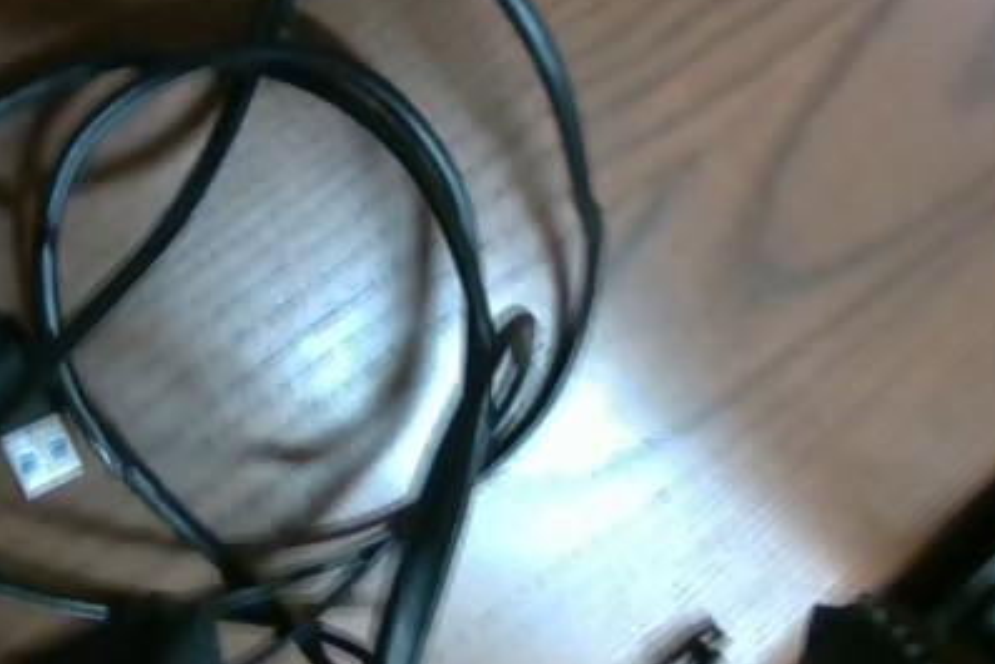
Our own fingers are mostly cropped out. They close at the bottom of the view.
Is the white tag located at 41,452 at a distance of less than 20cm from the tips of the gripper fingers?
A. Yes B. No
A. Yes
